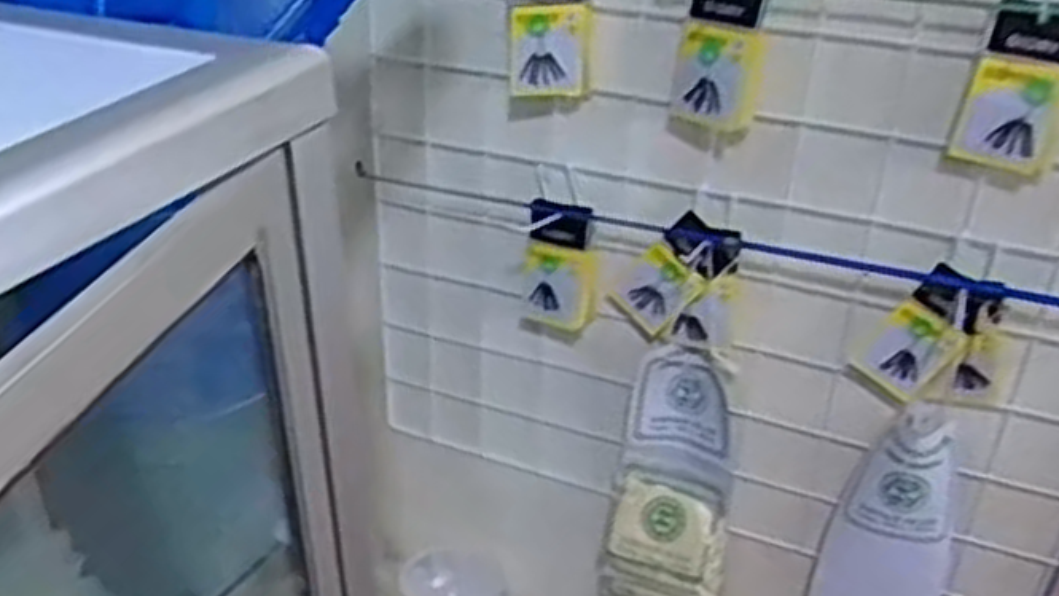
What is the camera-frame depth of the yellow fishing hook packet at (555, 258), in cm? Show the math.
Edges: (559, 203), (559, 332)
True span across the line of sight: about 10.1 cm
Span in the image = 332 - 203 = 129 px
Focal length: about 1180 px
Depth = focal length * true span / span in the image = 1180 * 10.1 / 129 = 92.4 cm
